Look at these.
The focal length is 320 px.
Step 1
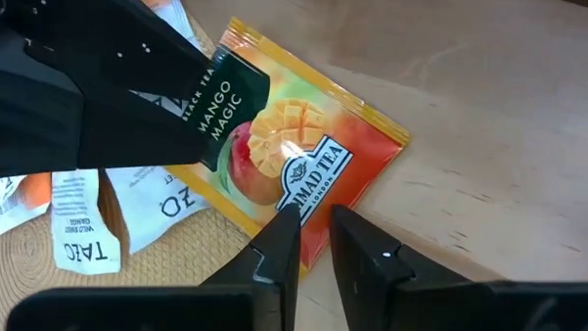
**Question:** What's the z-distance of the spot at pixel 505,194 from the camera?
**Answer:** 9.3 centimetres

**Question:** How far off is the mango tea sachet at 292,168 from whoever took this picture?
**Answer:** 11.5 centimetres

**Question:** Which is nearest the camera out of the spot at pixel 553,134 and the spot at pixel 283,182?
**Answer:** the spot at pixel 553,134

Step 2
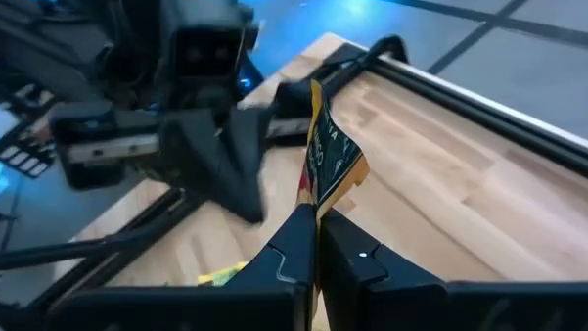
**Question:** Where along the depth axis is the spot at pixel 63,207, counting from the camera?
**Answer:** 244.2 centimetres

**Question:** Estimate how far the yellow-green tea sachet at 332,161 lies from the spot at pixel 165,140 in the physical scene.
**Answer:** 12.8 centimetres

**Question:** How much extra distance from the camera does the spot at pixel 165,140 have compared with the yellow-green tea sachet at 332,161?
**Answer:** 9.0 centimetres

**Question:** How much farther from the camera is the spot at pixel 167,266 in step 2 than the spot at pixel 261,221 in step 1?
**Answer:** 38.3 centimetres

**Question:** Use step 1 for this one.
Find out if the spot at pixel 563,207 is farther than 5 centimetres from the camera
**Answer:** yes

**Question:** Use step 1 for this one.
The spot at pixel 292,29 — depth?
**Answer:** 12.5 centimetres

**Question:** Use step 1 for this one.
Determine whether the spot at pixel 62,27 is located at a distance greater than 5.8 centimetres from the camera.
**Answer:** yes

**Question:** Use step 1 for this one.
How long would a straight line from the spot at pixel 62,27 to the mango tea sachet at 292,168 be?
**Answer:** 10.4 centimetres

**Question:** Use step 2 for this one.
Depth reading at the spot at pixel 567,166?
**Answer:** 33.4 centimetres

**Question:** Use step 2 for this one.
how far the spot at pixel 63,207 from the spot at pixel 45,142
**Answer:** 132.0 centimetres

